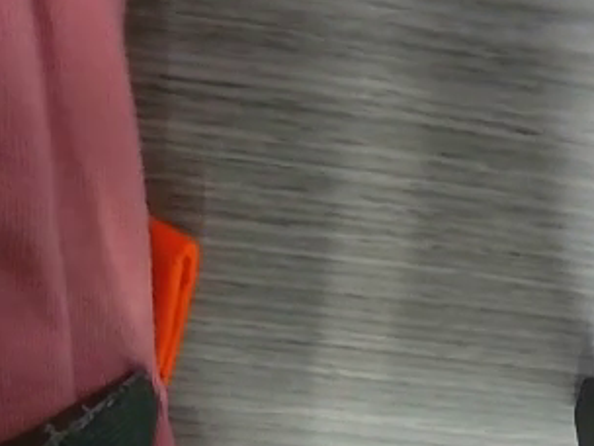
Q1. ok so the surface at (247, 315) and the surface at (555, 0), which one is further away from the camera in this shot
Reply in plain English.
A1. Seen from the camera, of the surface at (247, 315) and the surface at (555, 0) the further one is the surface at (247, 315).

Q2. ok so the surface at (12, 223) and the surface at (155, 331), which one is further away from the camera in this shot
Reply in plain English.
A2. Seen from the camera, of the surface at (12, 223) and the surface at (155, 331) the further one is the surface at (155, 331).

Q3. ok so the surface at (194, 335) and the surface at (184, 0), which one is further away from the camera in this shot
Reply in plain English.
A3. Seen from the camera, of the surface at (194, 335) and the surface at (184, 0) the further one is the surface at (194, 335).

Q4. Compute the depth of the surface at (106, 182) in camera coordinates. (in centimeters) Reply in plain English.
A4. The camera sees the surface at (106, 182) at a depth of 12.4 cm.

